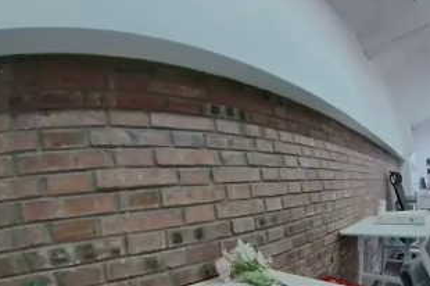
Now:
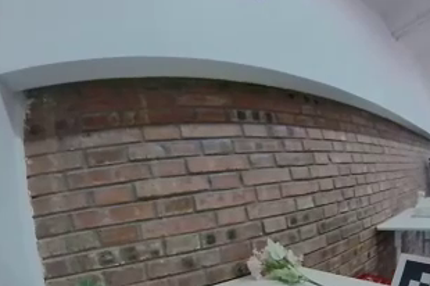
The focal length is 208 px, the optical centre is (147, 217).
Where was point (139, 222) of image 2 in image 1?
[98, 216]
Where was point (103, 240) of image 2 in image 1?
[55, 236]
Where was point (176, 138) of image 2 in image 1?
[145, 126]
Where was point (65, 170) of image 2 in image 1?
[16, 151]
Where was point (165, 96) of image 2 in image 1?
[136, 80]
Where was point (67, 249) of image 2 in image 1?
[13, 244]
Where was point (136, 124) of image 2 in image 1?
[102, 106]
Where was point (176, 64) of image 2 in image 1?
[152, 45]
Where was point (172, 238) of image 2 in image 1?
[135, 235]
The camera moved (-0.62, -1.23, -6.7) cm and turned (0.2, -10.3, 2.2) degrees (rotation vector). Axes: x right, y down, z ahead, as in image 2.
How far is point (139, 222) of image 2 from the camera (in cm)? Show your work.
In image 1: (98, 216)
Lens distortion: small
Without the rotation = (98, 216) rotated by (-0.2, 10.3, -2.2) degrees = (136, 218)
Disparity in y = 218 - 222 = -4 px, too small to triangulate
Estimated depth ≈ 60.3 cm
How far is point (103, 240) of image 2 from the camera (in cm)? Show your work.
In image 1: (55, 236)
Lens distortion: small
Without the rotation = (55, 236) rotated by (-0.2, 10.3, -2.2) degrees = (98, 238)
Disparity in x = 98 - 103 = -5 px, too small to triangulate
Estimated depth ≈ 58.2 cm
